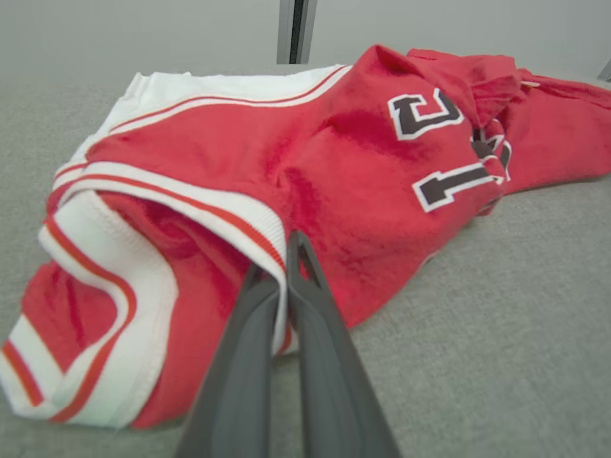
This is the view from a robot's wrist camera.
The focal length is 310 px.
Is the gap between the camera and the point at (251, 306) smaller than 37mm? Return a boolean.
False
Is the gap between the camera and the white-trimmed hem near (273, 254) smaller than 60mm? Return a boolean.
False
Is the gap between the camera and the point at (168, 270) smaller than 300mm? Return a boolean.
True
Is the gap between the camera and the point at (562, 41) smaller than 370mm? Return a boolean.
False
Is the gap between the camera and the point at (177, 230) smaller than 190mm? Return a boolean.
True
Is the gap between the camera and the point at (540, 395) smaller than 200mm? Return a boolean.
True
If I'm looking through this camera, how far away is the point at (346, 186)? Use millimetres. Roughly is fine. Digits only.
131
what depth is the point at (121, 353) at
Use millimetres. Roughly is fine. Digits only.
90
